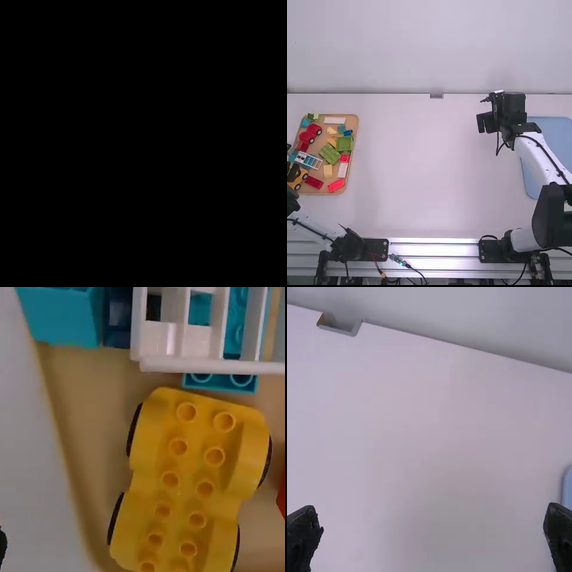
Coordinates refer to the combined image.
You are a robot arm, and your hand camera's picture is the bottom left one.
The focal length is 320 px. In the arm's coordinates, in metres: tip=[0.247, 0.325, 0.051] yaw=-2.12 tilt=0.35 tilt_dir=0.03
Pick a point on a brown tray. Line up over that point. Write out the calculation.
Brown tray: pixel (91, 392)
Where the gripper would land: (179, 473)
Offset right in the image ≈ -0.049 m
Offset up in the image ≈ 0.034 m
Image right, in the arm's axes = (cos(yaw), sin(yaw)) = (cos(-2.12), sin(-2.12)) = (-0.522, -0.853)
Image up, in the arm's axes = (-sin(yaw), cos(yaw)) = (0.853, -0.522)
Move = offset right · image right + offset up · image up = -0.049 · (-0.522, -0.853) + 0.034 · (0.853, -0.522) = (0.055, 0.024) m
Target = tip + move = (0.247, 0.325) + (0.055, 0.024) = (0.302, 0.349) m
Length of the move = √(0.055² + 0.024²) = 0.060 m
Already lined up (within 0.02 m)? 0.060 ≥ 0.02, so no
